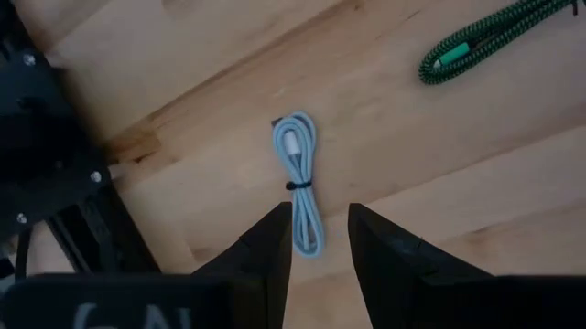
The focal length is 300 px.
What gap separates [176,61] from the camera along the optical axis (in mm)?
234

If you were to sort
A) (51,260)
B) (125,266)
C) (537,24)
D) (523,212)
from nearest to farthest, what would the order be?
(537,24) → (523,212) → (125,266) → (51,260)

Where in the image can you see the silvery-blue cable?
[298,178]

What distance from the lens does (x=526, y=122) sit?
188 millimetres

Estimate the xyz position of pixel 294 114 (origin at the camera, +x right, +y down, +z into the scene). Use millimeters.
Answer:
(0, -39, 219)

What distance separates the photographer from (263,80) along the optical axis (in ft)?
0.726

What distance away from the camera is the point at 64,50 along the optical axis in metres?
0.255

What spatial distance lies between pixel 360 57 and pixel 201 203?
6.86 inches

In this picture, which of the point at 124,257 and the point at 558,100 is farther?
the point at 124,257

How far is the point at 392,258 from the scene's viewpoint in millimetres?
69

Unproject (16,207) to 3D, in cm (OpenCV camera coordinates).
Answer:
(-25.8, 3.8, 27.2)

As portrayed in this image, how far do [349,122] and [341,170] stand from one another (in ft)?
0.117

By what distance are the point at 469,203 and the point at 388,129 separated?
7.7 centimetres

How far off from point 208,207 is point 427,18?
0.218 metres

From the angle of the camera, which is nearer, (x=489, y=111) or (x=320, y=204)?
(x=489, y=111)

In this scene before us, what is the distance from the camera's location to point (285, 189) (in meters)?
0.237

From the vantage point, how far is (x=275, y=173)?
23.6 centimetres

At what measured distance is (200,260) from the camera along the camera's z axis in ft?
0.893

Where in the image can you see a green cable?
(484, 37)
